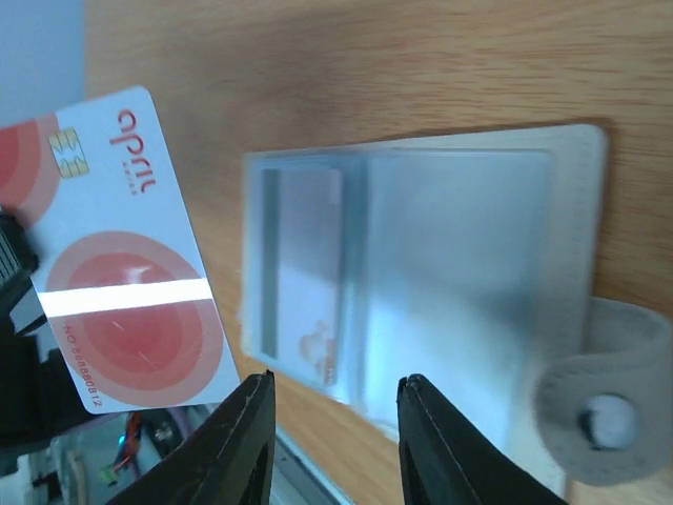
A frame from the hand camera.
The distance between the camera and point (335,458) comes out to 17.9 cm.
The distance between the camera and point (626,456) comes out to 9.6 cm.
The distance between the camera and point (359,107) comes out to 15.4 cm.
The distance between the camera and point (434,382) comes out to 13.0 cm.
The distance between the camera and point (190,275) comes out to 10.6 cm.
